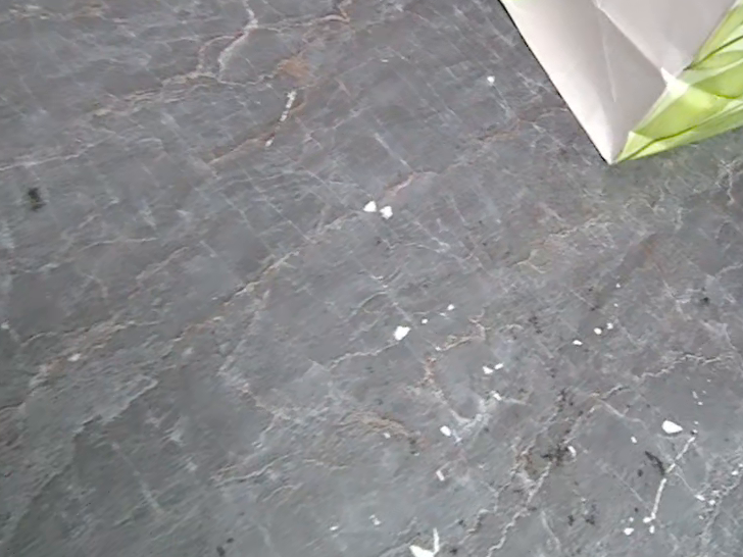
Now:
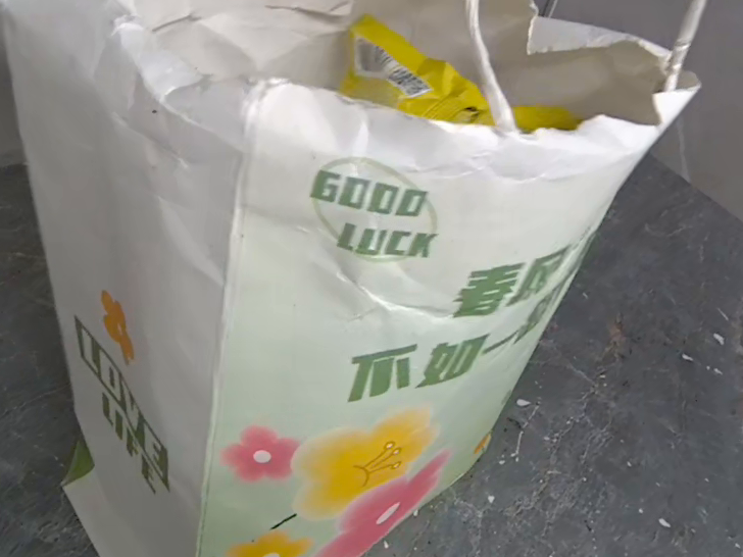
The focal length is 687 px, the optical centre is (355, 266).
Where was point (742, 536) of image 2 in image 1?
out of view
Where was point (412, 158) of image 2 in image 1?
moved
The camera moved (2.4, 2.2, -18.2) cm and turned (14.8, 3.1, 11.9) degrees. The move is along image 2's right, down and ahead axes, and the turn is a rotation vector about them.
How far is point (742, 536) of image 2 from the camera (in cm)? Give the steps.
Same point in image 1: out of view, so can't triangulate
Depth ≈ 42.2 cm
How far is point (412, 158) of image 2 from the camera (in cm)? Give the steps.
Same point in image 1: it moved, so can't triangulate
Depth ≈ 14.9 cm
